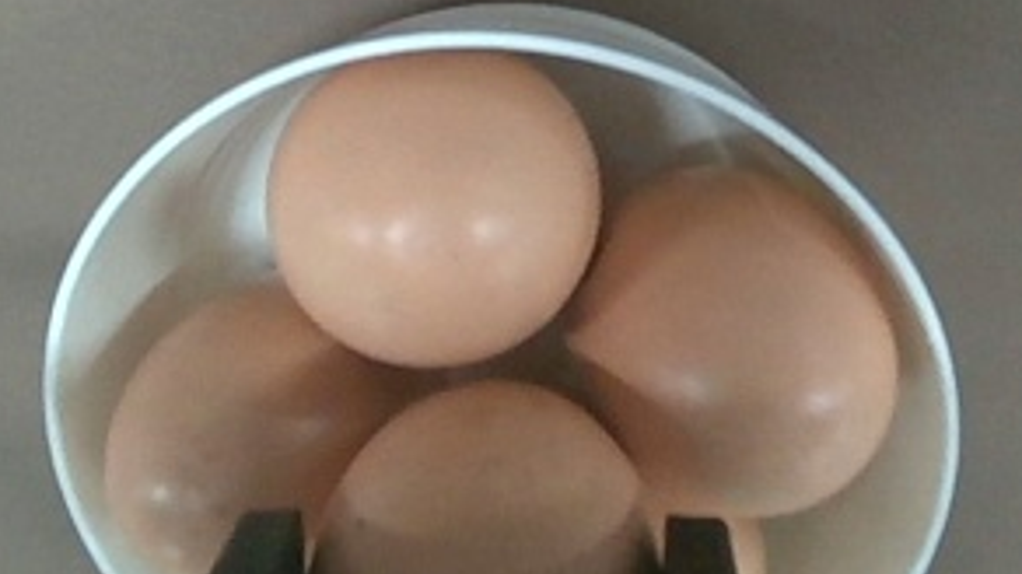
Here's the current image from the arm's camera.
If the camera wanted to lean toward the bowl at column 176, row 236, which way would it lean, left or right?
left
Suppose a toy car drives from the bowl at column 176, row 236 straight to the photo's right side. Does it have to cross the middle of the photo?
yes
